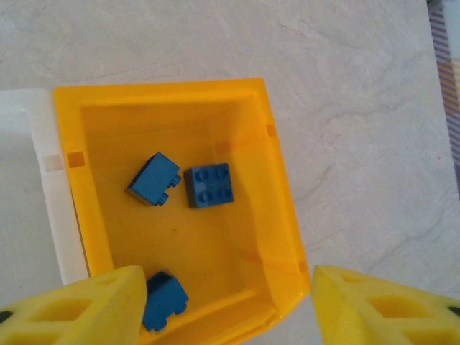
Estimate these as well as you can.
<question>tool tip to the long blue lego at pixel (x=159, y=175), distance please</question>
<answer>11.0 cm</answer>
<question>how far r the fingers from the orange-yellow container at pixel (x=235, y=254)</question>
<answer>15.2 cm</answer>
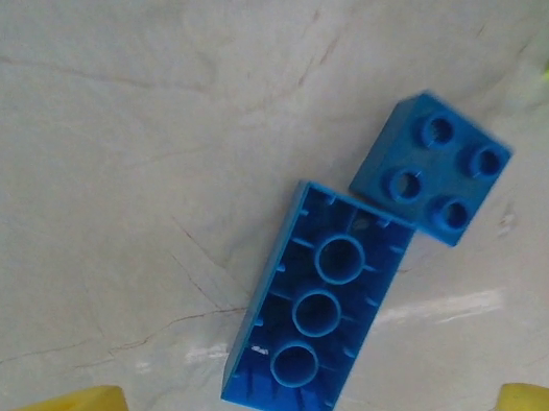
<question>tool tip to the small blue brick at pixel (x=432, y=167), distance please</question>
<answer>6.8 cm</answer>
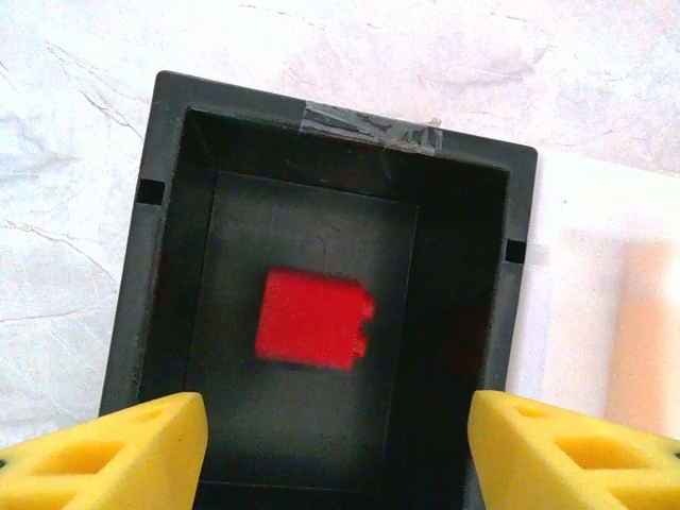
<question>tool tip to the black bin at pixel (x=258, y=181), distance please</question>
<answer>12.8 cm</answer>
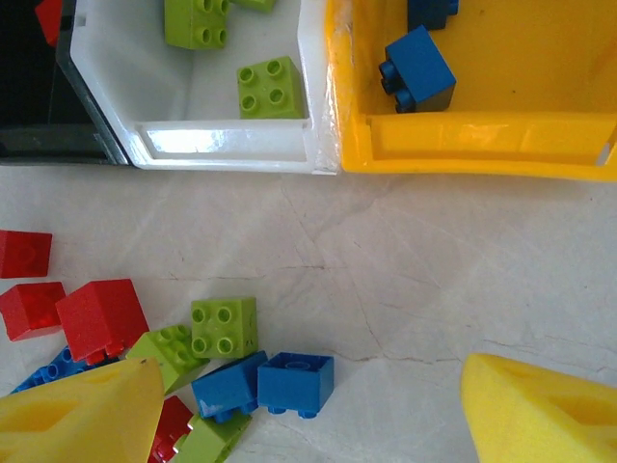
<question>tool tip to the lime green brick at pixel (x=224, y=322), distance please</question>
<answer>11.8 cm</answer>
